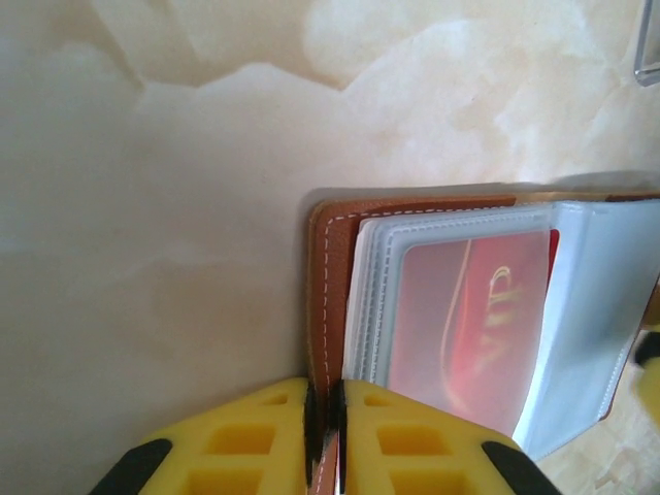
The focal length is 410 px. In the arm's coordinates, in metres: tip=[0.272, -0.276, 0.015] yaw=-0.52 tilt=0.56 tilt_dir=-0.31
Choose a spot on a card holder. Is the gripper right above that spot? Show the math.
Card holder: pixel (322, 269)
Spot straight below the gripper: (326, 399)
Error right in the picture ≈ -0.003 m
Error up in the picture ≈ 0.033 m
Picture right, in the arm's axes = (cos(yaw), sin(yaw)) = (cos(-0.52), sin(-0.52)) = (0.868, -0.497)
Picture up, in the arm's axes = (-sin(yaw), cos(yaw)) = (0.497, 0.868)
Move = error right × picture right + error up × picture up = -0.003 × (0.868, -0.497) + 0.033 × (0.497, 0.868) = (0.014, 0.030) m
Goal = tip + move = (0.272, -0.276) + (0.014, 0.030) = (0.286, -0.246) m
Length of the move = √(0.014² + 0.030²) = 0.033 m
Lined up (within 0.02 m)? 0.033 ≥ 0.02, so no
